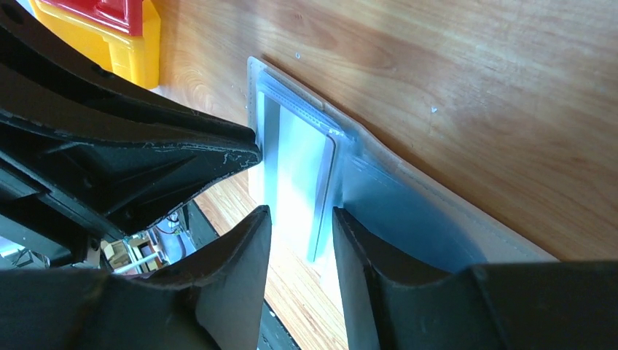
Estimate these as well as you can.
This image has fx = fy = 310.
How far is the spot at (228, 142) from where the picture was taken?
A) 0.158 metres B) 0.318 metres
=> A) 0.158 metres
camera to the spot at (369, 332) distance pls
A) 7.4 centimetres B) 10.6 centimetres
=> A) 7.4 centimetres
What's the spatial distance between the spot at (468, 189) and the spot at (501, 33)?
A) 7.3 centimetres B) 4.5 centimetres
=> B) 4.5 centimetres
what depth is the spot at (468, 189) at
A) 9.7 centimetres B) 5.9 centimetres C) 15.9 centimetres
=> A) 9.7 centimetres
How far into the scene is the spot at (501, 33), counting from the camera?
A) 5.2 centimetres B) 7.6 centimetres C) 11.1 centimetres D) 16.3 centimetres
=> B) 7.6 centimetres
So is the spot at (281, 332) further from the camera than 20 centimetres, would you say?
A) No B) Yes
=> B) Yes
